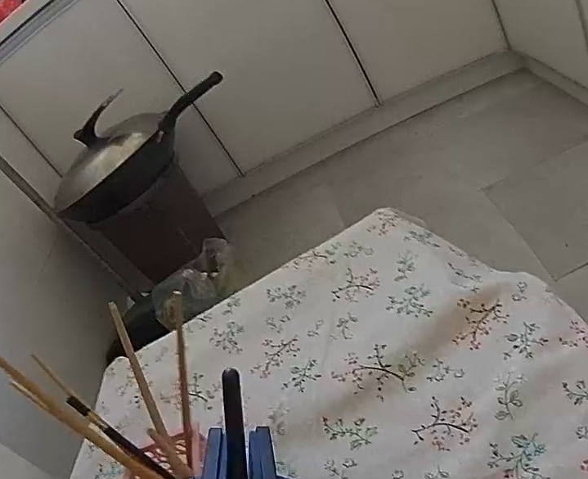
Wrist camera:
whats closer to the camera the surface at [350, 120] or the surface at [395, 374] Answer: the surface at [395, 374]
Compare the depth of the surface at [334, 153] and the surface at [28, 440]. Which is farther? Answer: the surface at [334, 153]
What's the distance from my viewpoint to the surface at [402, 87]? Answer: 4.2 ft
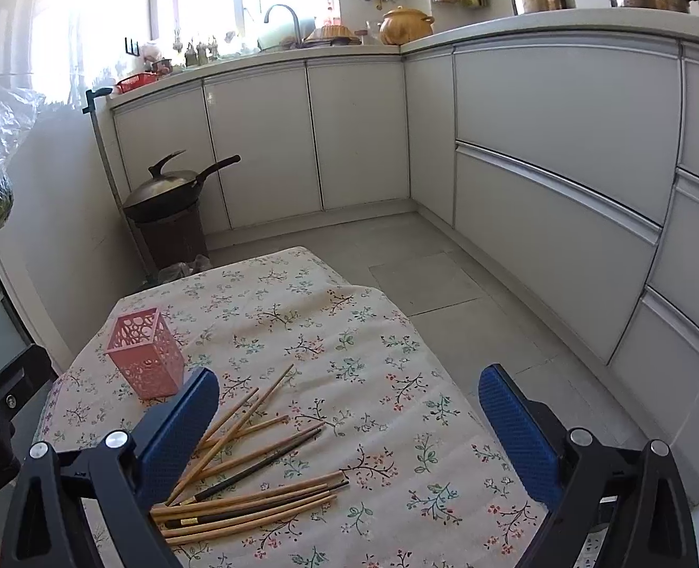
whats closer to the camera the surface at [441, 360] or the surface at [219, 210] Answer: the surface at [441, 360]
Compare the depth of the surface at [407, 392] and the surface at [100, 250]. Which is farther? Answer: the surface at [100, 250]
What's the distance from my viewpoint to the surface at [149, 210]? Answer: 2.9 ft
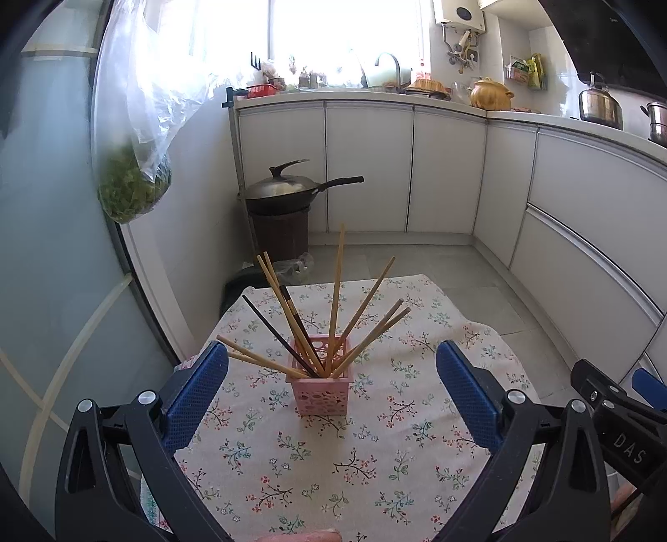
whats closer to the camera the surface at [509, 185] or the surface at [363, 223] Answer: the surface at [509, 185]
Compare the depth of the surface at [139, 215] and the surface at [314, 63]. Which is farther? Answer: the surface at [314, 63]
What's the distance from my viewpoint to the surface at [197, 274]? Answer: 2.4 ft
